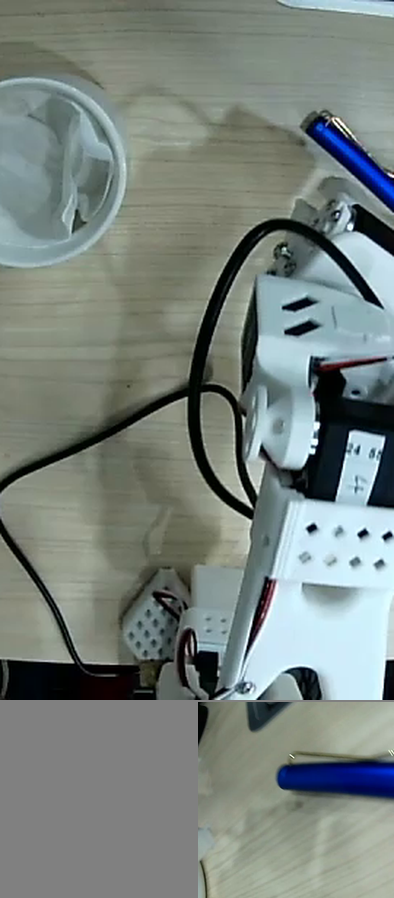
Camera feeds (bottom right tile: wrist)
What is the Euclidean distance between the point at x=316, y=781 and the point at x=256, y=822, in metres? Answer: Just about 0.05 m.
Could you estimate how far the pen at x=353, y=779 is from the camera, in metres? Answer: Somewhere near 0.08 m.
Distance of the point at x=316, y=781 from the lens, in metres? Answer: Roughly 0.09 m.
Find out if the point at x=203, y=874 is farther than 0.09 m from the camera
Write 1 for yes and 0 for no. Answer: 1
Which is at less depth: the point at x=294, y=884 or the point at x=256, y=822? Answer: The point at x=294, y=884 is the nearer one.
